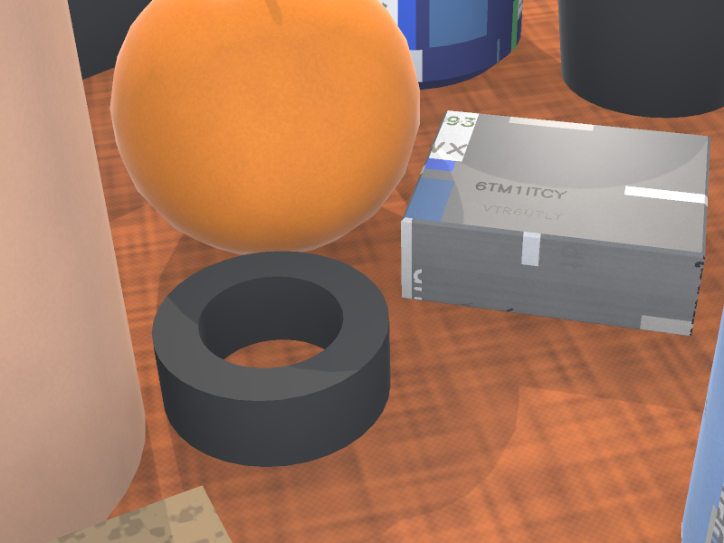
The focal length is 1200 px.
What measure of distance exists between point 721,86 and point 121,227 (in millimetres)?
185

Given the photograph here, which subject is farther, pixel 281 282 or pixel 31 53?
pixel 281 282

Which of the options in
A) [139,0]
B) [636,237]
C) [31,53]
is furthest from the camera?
[139,0]

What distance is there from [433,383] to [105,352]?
3.12 inches

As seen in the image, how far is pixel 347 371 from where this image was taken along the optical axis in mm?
249

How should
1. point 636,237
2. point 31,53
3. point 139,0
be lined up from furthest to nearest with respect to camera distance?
point 139,0 > point 636,237 > point 31,53

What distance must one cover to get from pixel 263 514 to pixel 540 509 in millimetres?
56

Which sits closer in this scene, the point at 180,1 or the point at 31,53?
the point at 31,53

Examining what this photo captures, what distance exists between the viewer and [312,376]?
0.248m

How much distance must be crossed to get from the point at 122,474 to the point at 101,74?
0.193 meters

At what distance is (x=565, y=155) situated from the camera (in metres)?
0.306

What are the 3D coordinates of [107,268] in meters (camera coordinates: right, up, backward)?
(-0.049, 0.001, -0.230)

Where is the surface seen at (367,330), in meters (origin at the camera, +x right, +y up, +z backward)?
(0.001, -0.013, -0.260)

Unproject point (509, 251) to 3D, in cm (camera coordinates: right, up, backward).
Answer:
(3.5, 0.5, -28.2)

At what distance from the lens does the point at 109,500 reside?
0.799 ft

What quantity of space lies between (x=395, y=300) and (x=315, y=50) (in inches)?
2.61

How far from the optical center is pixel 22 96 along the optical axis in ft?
0.621

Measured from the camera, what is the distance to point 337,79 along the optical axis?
0.894ft

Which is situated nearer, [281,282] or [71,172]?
[71,172]

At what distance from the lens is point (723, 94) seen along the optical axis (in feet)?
1.208

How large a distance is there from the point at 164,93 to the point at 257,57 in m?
0.024

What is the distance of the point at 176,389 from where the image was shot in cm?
25.2

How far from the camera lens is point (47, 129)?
197 mm
